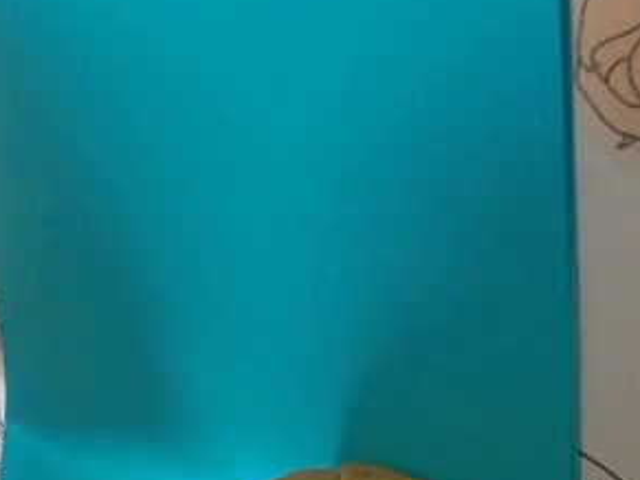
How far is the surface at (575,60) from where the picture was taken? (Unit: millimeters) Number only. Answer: 63
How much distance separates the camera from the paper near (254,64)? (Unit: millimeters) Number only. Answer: 85
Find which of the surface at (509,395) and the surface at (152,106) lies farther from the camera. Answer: surface at (152,106)
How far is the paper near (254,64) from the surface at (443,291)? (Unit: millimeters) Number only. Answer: 29
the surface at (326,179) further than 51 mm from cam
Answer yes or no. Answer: yes
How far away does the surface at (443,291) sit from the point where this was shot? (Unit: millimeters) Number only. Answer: 78
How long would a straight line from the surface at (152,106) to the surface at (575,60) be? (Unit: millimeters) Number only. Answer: 51
